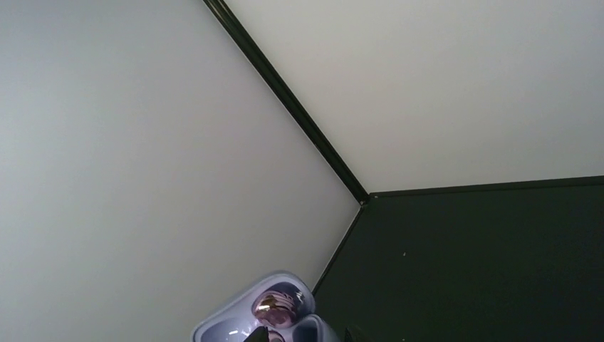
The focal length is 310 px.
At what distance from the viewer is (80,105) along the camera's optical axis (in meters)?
0.559

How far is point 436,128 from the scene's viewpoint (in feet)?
2.098

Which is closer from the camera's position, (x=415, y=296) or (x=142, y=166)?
(x=415, y=296)

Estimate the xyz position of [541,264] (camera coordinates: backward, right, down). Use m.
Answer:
(-0.475, 0.379, 0.144)

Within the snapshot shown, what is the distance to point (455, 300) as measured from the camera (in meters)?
0.520

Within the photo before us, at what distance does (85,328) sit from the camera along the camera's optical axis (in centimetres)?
52.6

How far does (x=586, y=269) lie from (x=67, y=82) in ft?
2.916

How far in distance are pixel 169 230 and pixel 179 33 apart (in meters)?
0.433

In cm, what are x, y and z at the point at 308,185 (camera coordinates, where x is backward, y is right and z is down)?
(-84.7, 2.6, 3.7)

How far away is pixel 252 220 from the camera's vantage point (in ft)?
2.417

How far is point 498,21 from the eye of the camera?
0.450 m

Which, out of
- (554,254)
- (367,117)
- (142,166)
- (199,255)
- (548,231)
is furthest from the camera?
(367,117)

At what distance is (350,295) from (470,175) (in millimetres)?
372

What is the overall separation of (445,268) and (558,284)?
0.555 feet

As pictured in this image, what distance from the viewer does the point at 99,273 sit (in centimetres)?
54.7

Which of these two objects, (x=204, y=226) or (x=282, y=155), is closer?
(x=204, y=226)

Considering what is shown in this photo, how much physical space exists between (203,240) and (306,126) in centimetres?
40.0

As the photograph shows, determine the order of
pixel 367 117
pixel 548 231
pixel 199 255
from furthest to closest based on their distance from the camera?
pixel 367 117 > pixel 199 255 > pixel 548 231

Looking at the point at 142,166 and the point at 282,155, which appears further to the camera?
the point at 282,155

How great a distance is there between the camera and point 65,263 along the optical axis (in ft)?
1.708

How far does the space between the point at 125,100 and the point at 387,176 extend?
64.0 cm

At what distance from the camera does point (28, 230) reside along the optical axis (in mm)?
498

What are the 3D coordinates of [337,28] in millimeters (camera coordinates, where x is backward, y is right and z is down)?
(-609, 77, -285)
